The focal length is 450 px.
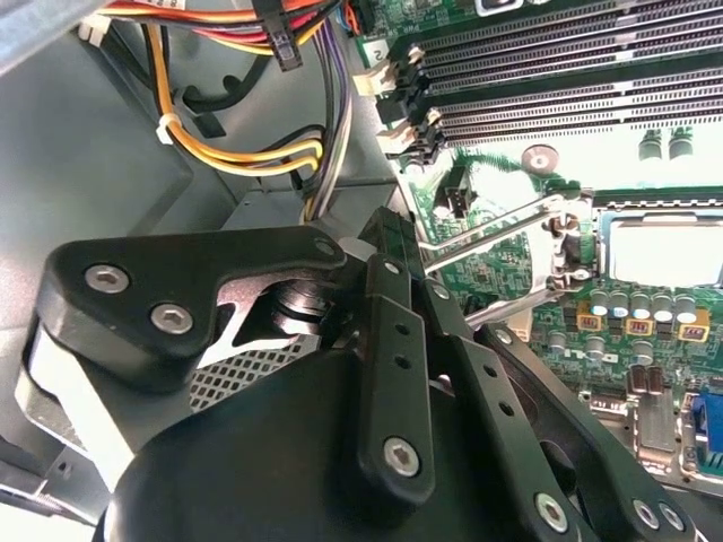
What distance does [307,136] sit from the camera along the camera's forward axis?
0.469 feet

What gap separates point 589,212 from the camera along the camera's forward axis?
153mm

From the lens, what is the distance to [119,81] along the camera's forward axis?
0.180 metres

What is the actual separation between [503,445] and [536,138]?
101 millimetres

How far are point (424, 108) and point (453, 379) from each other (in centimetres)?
8.4

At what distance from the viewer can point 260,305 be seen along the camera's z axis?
0.363ft

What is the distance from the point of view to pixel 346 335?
0.107 m

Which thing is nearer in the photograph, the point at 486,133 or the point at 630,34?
the point at 630,34

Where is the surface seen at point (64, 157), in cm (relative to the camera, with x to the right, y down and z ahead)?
(-10.8, -4.1, 16.2)

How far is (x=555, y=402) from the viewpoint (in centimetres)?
10.2

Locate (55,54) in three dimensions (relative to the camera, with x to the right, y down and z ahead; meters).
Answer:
(-0.109, -0.077, 0.159)

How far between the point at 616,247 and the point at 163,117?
0.151 metres

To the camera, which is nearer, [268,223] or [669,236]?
[669,236]

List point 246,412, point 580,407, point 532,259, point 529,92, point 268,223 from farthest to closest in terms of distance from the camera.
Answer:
point 268,223 → point 532,259 → point 529,92 → point 580,407 → point 246,412

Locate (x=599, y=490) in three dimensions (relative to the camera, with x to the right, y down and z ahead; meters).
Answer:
(0.046, 0.043, 0.085)

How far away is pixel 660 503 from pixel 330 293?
0.081 metres

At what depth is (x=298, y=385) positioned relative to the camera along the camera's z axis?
7.6 centimetres

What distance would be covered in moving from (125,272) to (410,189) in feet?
0.395

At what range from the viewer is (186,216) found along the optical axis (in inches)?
8.48

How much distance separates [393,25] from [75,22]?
87mm

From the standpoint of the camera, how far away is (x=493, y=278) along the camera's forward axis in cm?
20.1

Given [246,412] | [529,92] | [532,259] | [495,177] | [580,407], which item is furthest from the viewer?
[532,259]
